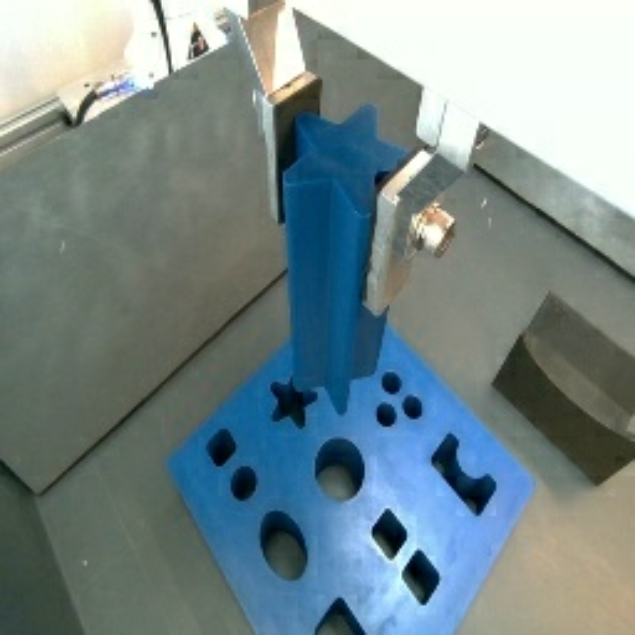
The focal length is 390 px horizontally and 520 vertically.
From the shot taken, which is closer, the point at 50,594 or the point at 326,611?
the point at 326,611

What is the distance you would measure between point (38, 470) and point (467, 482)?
15.68 inches

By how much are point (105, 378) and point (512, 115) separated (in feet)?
1.353

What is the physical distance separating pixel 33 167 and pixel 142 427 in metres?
0.212

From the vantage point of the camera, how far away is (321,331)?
16.0 centimetres

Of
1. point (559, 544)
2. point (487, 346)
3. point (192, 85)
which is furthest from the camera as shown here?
point (487, 346)

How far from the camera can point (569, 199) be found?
52.6 centimetres

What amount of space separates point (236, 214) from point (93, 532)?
0.286m

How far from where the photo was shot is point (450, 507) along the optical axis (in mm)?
321

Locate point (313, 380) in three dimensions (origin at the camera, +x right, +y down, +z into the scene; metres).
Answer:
(0.002, 0.021, 0.182)

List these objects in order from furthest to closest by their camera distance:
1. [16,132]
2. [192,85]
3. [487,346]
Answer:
1. [16,132]
2. [487,346]
3. [192,85]

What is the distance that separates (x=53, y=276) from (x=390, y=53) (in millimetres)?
381

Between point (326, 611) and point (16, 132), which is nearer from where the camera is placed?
point (326, 611)

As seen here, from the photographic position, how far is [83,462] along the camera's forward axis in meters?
0.390

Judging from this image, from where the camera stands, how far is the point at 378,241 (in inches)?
4.46

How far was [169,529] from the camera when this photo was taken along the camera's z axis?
361 mm

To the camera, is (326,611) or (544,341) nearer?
(326,611)

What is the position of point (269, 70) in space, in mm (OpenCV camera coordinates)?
(-13, -61, 125)

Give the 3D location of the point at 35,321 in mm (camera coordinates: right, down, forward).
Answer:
(-256, 1, 360)

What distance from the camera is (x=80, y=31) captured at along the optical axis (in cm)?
72.8

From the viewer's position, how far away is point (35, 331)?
36.0 centimetres

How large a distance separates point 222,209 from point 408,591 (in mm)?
342

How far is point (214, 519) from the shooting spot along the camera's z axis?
0.317 meters
